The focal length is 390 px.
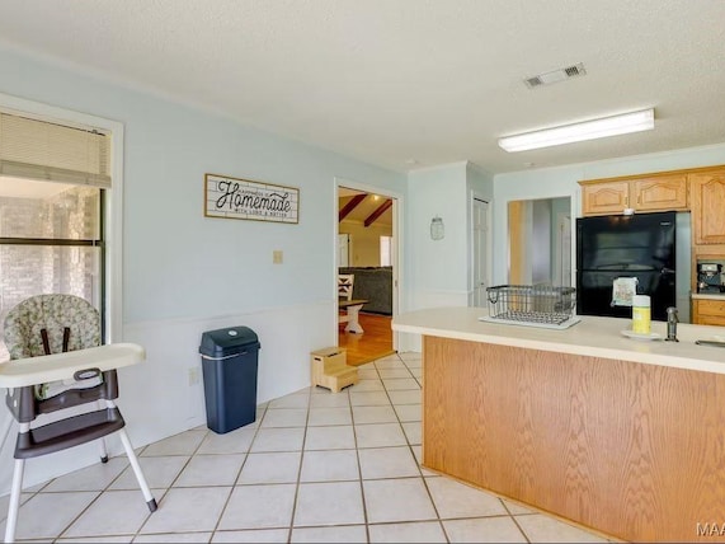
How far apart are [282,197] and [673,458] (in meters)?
3.04

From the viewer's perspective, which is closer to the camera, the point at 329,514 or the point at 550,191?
the point at 329,514

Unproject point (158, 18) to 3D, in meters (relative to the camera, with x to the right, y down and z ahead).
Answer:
(-0.94, -1.17, 1.84)

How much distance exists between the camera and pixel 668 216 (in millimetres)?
3639

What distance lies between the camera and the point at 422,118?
3.08m

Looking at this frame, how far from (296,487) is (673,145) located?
4.37 meters

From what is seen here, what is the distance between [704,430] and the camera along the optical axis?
1.44 m

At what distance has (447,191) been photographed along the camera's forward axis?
15.0ft

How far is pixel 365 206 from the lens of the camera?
401 inches

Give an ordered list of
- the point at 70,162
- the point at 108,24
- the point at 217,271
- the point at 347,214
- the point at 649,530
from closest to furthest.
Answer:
the point at 649,530, the point at 108,24, the point at 70,162, the point at 217,271, the point at 347,214

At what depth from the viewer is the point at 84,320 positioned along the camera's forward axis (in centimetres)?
212

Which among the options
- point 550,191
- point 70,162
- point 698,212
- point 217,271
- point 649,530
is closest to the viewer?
point 649,530

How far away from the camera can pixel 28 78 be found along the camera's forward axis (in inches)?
85.2

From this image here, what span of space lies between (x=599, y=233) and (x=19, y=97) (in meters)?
4.70

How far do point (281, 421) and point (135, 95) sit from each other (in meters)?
2.44

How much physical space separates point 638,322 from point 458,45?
63.1 inches

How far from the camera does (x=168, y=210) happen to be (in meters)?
2.71

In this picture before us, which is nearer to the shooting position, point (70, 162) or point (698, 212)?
point (70, 162)

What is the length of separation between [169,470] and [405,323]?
160cm

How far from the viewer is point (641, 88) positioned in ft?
8.12

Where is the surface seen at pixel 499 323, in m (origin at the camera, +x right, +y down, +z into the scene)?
(0.72, 0.27, 2.02)

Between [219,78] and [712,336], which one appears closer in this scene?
[712,336]

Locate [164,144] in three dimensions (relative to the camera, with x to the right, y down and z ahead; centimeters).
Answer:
(-134, -86, 269)
